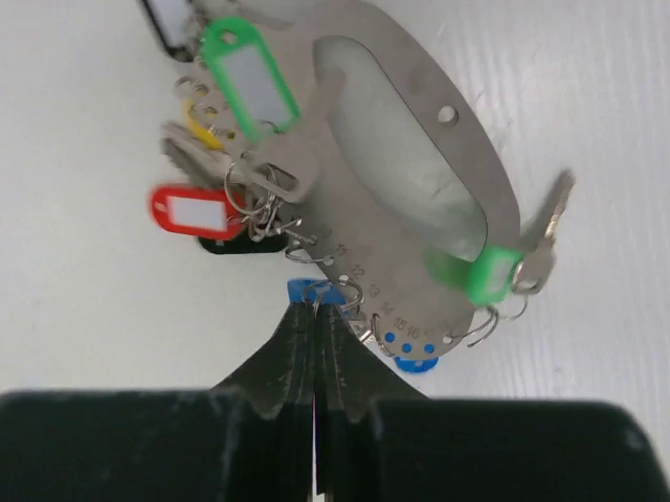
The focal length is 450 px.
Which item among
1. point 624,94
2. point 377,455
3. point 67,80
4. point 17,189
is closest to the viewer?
point 377,455

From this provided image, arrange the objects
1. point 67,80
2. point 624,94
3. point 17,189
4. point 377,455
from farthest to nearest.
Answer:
point 17,189 > point 67,80 > point 624,94 > point 377,455

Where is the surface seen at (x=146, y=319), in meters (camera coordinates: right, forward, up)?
(-0.106, 0.248, -0.038)

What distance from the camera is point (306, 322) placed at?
0.117 meters

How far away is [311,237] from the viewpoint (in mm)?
188

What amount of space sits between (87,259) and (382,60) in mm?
180

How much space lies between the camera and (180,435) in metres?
0.030

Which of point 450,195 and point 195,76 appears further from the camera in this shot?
point 450,195

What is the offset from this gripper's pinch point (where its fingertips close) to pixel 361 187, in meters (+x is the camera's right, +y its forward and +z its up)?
(0.017, 0.041, 0.045)

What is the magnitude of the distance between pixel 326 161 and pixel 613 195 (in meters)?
0.119

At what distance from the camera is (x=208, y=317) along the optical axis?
0.795 ft

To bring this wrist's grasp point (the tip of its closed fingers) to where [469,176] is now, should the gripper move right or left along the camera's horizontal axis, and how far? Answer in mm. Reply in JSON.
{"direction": "right", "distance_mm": 61}

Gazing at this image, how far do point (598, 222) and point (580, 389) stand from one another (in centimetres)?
9.3

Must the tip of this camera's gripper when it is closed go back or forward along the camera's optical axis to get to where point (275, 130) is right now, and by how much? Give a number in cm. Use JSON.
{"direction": "forward", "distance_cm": 2.5}

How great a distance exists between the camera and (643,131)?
17.7 cm

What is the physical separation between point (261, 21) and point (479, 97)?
0.091m

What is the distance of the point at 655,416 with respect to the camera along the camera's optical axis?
0.768 ft

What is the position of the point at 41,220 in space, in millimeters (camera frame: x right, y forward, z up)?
(-153, 228, 16)

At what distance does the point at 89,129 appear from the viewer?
0.668 ft

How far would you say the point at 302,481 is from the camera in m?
0.062

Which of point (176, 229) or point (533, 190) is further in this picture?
point (176, 229)

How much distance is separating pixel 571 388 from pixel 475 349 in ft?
0.177

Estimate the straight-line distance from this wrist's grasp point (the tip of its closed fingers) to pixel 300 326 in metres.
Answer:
0.037

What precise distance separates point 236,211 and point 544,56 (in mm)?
137

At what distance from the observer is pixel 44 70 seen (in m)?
0.195

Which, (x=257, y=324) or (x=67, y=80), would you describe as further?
(x=257, y=324)

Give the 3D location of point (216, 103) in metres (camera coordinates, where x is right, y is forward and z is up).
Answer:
(-0.046, 0.174, 0.058)
